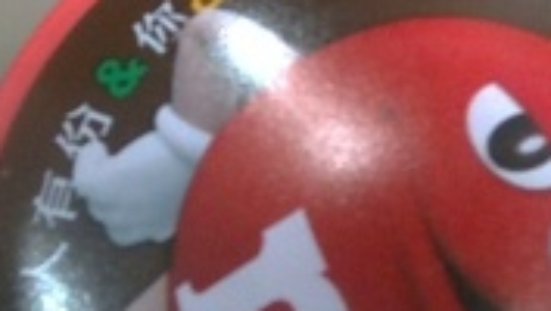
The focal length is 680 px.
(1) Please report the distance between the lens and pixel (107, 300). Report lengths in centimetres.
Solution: 4.2 centimetres from the camera.
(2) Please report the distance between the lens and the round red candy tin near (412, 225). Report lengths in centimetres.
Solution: 4.1 centimetres from the camera.
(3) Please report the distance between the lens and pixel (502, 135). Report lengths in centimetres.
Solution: 4.3 centimetres from the camera.
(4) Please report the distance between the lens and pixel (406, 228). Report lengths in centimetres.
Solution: 4.1 centimetres from the camera.
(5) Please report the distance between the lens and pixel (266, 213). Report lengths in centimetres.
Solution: 4.2 centimetres from the camera.
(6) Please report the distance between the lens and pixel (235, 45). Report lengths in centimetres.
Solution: 4.6 centimetres from the camera.
